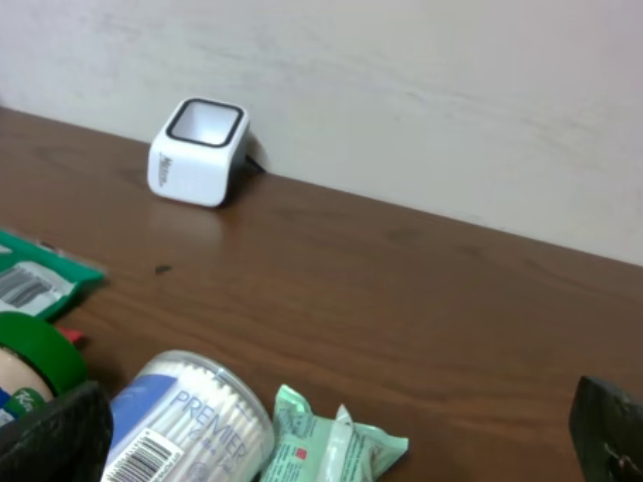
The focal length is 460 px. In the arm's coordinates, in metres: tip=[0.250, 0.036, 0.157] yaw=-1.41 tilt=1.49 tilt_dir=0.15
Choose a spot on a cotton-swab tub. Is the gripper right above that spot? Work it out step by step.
Cotton-swab tub: pixel (192, 428)
Where the gripper would land: below the image
Gap right in the image ≈ -0.046 m
Gap up in the image ≈ 0.067 m
Image right, in the arm's axes = (cos(yaw), sin(yaw)) = (cos(-1.41), sin(-1.41)) = (0.160, -0.987)
Image up, in the arm's axes = (-sin(yaw), cos(yaw)) = (0.987, 0.160)
Move = gap right · image right + gap up · image up = -0.046 · (0.160, -0.987) + 0.067 · (0.987, 0.160) = (0.059, 0.056) m
New position = tip + move = (0.250, 0.036) + (0.059, 0.056) = (0.309, 0.092) m
Distance to move = √(0.059² + 0.056²) = 0.081 m
Lined up (within 0.02 m)? 0.081 ≥ 0.02, so no
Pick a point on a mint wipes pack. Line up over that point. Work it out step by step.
Mint wipes pack: pixel (331, 458)
Where the gripper would land: below the image
Gap right in the image ≈ 0.020 m
Gap up in the image ≈ 0.090 m
Image right, in the arm's axes = (cos(yaw), sin(yaw)) = (cos(-1.41), sin(-1.41)) = (0.160, -0.987)
Image up, in the arm's axes = (-sin(yaw), cos(yaw)) = (0.987, 0.160)
Move = gap right · image right + gap up · image up = 0.020 · (0.160, -0.987) + 0.090 · (0.987, 0.160) = (0.092, -0.005) m
New position = tip + move = (0.250, 0.036) + (0.092, -0.005) = (0.342, 0.031) m
Distance to move = √(0.092² + (-0.005)²) = 0.092 m
Already lined up (within 0.02 m)? 0.092 ≥ 0.02, so no
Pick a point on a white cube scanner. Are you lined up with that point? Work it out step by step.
White cube scanner: pixel (197, 156)
Where the gripper would land: below the image
Gap right in the image ≈ -0.135 m
Gap up in the image ≈ 0.409 m
Image right, in the arm's axes = (cos(yaw), sin(yaw)) = (cos(-1.41), sin(-1.41)) = (0.160, -0.987)
Image up, in the arm's axes = (-sin(yaw), cos(yaw)) = (0.987, 0.160)
Move = gap right · image right + gap up · image up = -0.135 · (0.160, -0.987) + 0.409 · (0.987, 0.160) = (0.382, 0.199) m
New position = tip + move = (0.250, 0.036) + (0.382, 0.199) = (0.632, 0.235) m
Distance to move = √(0.382² + 0.199²) = 0.431 m
Lined up (within 0.02 m)? 0.431 ≥ 0.02, so no
